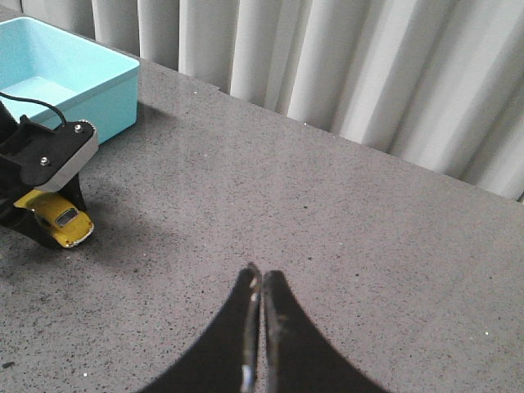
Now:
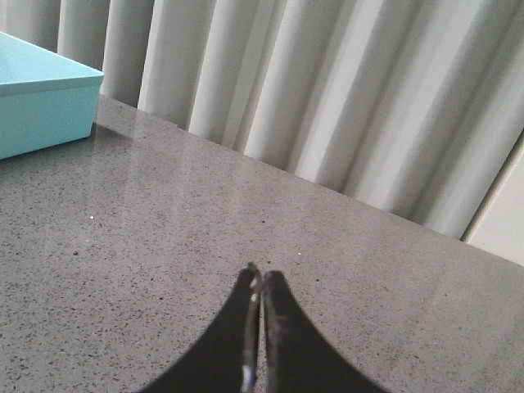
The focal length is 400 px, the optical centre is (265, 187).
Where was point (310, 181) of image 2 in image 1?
[357, 143]
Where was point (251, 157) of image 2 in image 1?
[295, 119]
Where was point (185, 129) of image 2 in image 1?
[227, 92]
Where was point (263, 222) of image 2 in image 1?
[305, 208]
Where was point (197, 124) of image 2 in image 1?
[238, 86]
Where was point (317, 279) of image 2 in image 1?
[356, 274]
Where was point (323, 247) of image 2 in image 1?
[365, 232]
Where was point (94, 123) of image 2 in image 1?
[138, 102]
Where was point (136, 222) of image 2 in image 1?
[185, 225]
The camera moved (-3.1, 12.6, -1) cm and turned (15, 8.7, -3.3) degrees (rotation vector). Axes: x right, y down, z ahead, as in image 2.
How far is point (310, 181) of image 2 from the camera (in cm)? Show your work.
Same point in image 1: (357, 143)
Lens distortion: small
Without the rotation = (357, 143) rotated by (-15, -8.7, 3.3) degrees = (294, 252)
Parallax in y = 252 − 181 = 71 px
Pixels from centre = 252 − 187 = 65 px
Depth = (focal length × move down − pixels from centre × move ahead) ÷ parallax = (400 × 12.6 − 65 × (-1)) ÷ 71 = (5040 − (-65)) ÷ 71 = 5105 ÷ 71 = 71.9 cm
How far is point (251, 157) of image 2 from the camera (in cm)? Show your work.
Same point in image 1: (295, 119)
Lens distortion: small
Without the rotation = (295, 119) rotated by (-15, -8.7, 3.3) degrees = (235, 225)
Parallax in y = 225 − 157 = 68 px
Pixels from centre = 225 − 187 = 38 px
Depth = (focal length × move down − pixels from centre × move ahead) ÷ parallax = (400 × 12.6 − 38 × (-1)) ÷ 68 = (5040 − (-38)) ÷ 68 = 5078 ÷ 68 = 74.7 cm
